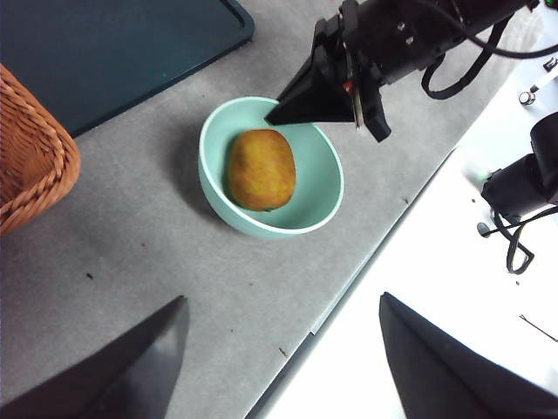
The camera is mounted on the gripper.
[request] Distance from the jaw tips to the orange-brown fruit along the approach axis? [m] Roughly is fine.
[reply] 0.21 m
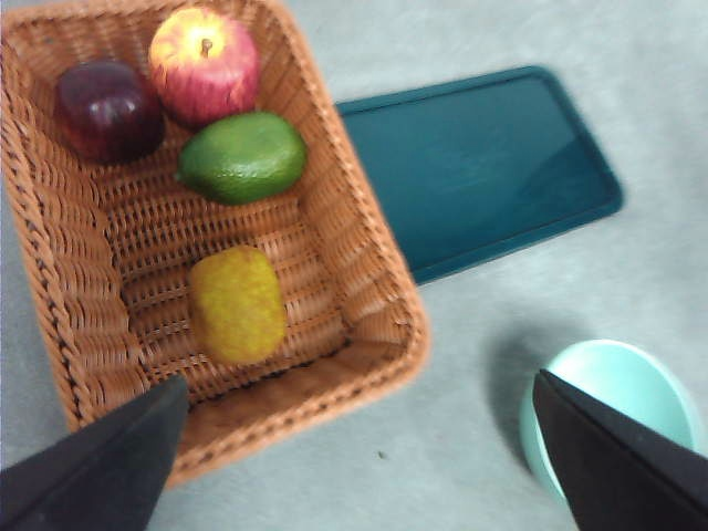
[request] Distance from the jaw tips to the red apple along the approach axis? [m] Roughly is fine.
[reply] 0.24 m
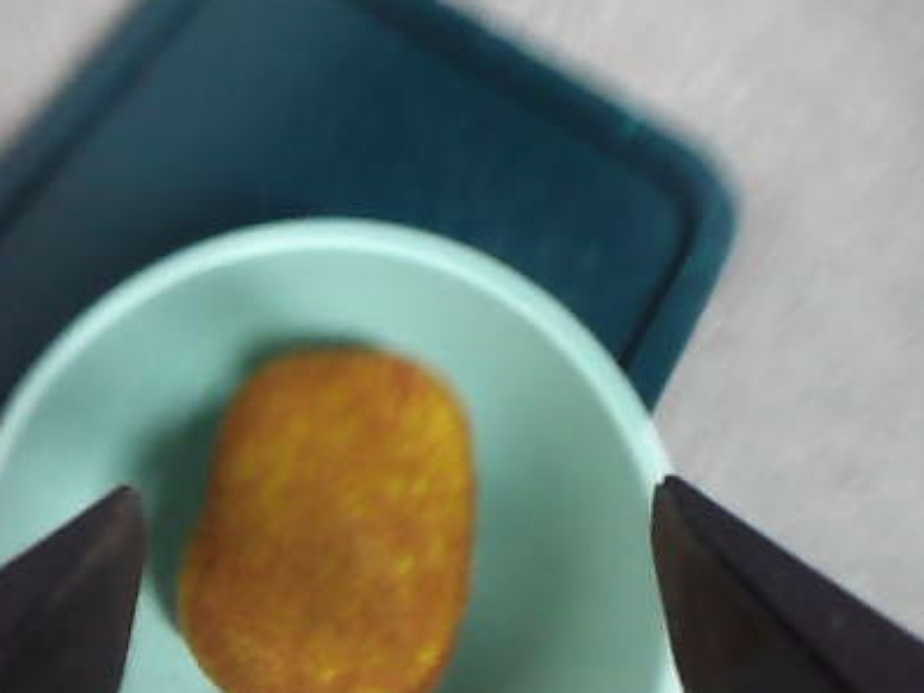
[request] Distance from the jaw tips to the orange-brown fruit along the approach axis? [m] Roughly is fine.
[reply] 0.06 m
